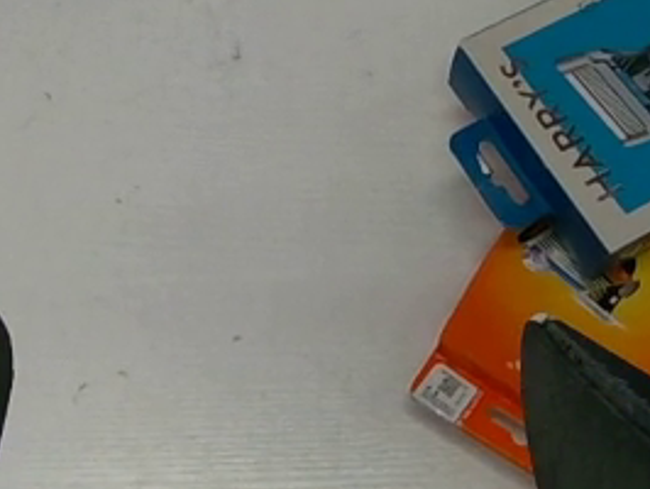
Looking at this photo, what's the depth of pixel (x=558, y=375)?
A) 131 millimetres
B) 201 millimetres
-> A) 131 millimetres
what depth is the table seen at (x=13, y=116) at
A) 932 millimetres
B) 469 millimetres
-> B) 469 millimetres
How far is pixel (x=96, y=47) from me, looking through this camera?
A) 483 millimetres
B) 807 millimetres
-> A) 483 millimetres
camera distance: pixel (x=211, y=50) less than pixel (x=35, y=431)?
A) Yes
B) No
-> B) No
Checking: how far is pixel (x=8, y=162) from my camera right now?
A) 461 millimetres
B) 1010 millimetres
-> A) 461 millimetres
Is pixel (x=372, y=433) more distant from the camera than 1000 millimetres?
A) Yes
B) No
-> B) No
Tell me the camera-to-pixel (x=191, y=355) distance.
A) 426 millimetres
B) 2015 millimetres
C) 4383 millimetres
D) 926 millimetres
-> A) 426 millimetres
